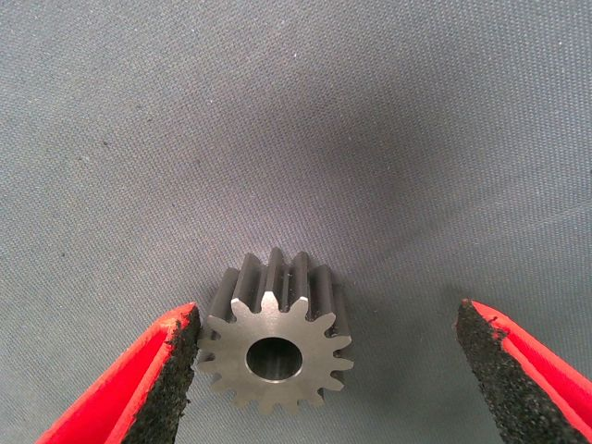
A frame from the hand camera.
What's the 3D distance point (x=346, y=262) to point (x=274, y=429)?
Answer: Around 3.1 inches.
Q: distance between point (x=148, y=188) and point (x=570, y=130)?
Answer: Around 4.6 inches.
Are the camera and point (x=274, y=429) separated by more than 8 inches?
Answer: No.
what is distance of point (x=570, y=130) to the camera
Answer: Around 3.7 inches.
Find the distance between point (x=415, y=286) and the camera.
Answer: Around 4.4 inches.
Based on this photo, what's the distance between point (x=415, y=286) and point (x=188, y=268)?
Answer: Around 2.8 inches.
